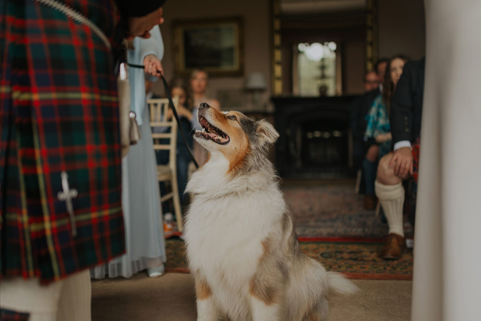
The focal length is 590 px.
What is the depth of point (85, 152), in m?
1.737
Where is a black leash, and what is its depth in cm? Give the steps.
Location: (173, 111)
Endpoints: (140, 64), (198, 167)
Span in the image = √((198 - 140)² + (167 - 64)²) = 118 px
Actual span ≈ 52.4 cm
Distance from the camera = focal length · actual span / span in the image = 590 · 52.4 / 118 = 262.0 cm
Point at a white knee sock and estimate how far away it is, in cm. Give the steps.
Location: (392, 205)
Endpoints: (387, 185), (401, 235)
Span in the image = √((401 - 387)² + (235 - 185)²) = 52 px
Actual span ≈ 31.8 cm
Distance from the camera = focal length · actual span / span in the image = 590 · 31.8 / 52 = 360.8 cm
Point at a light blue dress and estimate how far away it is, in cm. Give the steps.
Location: (138, 180)
Endpoints: (134, 273), (157, 25)
Span in the image = √((157 - 134)² + (273 - 25)²) = 249 px
Actual span ≈ 132.7 cm
Distance from the camera = focal length · actual span / span in the image = 590 · 132.7 / 249 = 314.4 cm
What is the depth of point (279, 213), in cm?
242.3
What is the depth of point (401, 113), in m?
3.419
